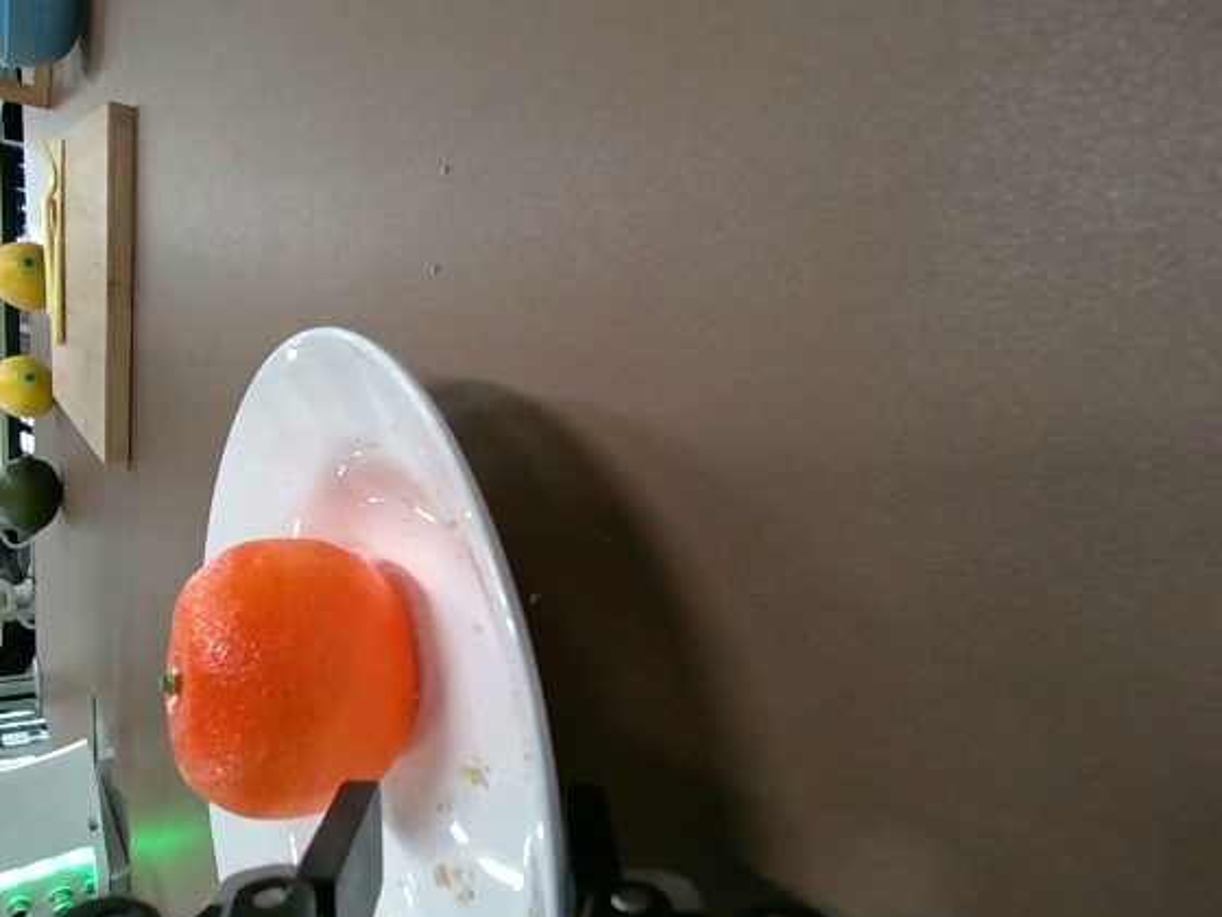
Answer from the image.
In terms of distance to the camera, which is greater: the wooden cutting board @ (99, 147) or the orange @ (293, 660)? Between the wooden cutting board @ (99, 147) and the orange @ (293, 660), the one lying at greater depth is the wooden cutting board.
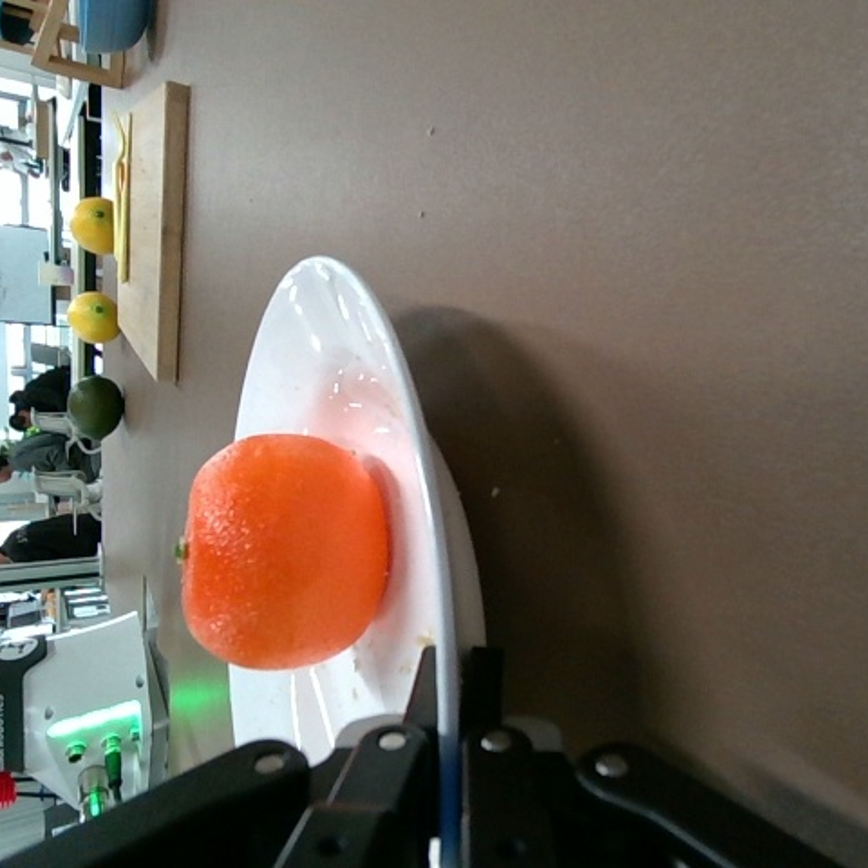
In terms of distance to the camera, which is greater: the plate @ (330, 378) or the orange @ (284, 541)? Between the plate @ (330, 378) and the orange @ (284, 541), the one lying at greater depth is the plate.
